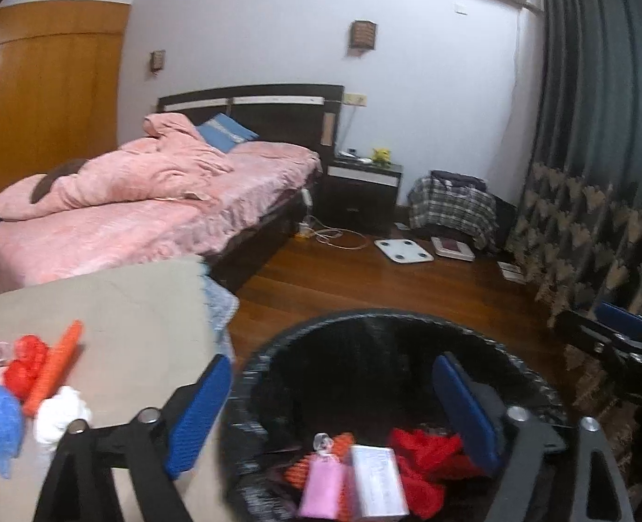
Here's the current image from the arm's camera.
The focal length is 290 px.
Range to the spot at pixel (369, 468) (inches)? Roughly is fine. Tell me briefly.
Its depth is about 11 inches.
Checking: how far is the spot at pixel (540, 367) from my camera right now (inches)? Roughly is fine. Tell me briefly.
About 35 inches from the camera.
i need the depth for the spot at pixel (327, 49)
Answer in inches. Roughly is fine. Tell me briefly.
I'd say 70 inches.
The spot at pixel (327, 49) is how far from the spot at pixel (369, 468) (inches)? Roughly is fine. Tell me briefly.
96 inches or so.
Estimate depth: the spot at pixel (314, 320). Answer in inches. Roughly is fine. Tell me briefly.
Maybe 13 inches.
